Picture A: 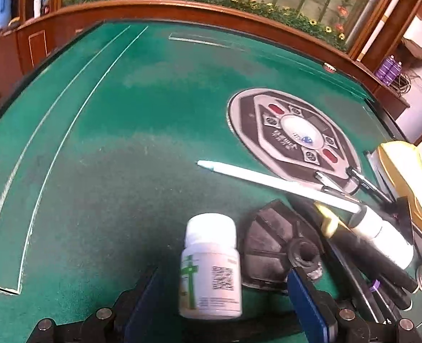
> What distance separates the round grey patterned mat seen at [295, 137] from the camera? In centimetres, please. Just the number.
24.7
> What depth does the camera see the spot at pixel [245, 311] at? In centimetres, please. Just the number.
11.9
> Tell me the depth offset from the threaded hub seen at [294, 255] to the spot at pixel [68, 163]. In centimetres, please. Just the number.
3.0
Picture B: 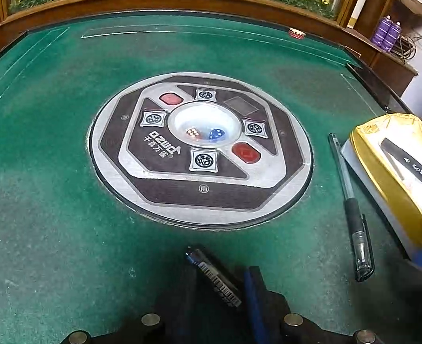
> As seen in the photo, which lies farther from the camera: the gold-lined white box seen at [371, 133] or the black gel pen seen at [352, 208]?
gold-lined white box
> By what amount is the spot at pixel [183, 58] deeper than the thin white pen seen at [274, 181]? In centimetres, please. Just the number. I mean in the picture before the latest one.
13.6
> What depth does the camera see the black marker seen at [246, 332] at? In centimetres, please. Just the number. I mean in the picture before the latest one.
10.6
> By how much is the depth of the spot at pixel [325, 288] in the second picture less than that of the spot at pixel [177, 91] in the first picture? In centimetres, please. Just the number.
12.7
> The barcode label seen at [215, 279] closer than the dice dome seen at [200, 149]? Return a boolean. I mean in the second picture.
true
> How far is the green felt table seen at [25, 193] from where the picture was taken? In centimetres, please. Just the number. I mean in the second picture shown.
14.0
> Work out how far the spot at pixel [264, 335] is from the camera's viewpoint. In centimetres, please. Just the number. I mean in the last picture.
6.4
